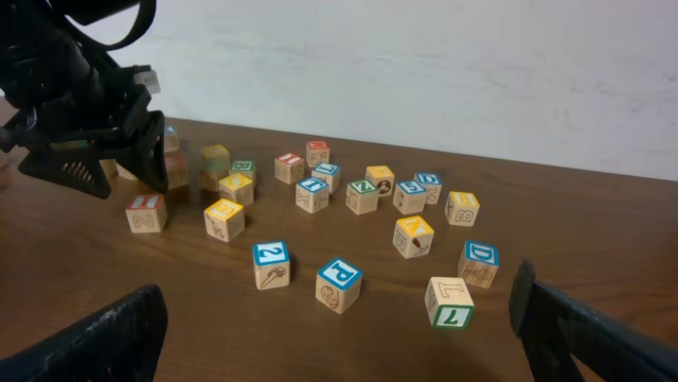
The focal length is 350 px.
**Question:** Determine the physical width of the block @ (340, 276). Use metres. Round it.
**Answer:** 0.04

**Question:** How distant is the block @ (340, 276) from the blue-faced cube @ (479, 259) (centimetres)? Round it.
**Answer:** 14

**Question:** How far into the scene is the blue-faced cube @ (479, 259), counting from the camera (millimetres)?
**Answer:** 325

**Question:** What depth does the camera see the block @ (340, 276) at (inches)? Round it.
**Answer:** 12

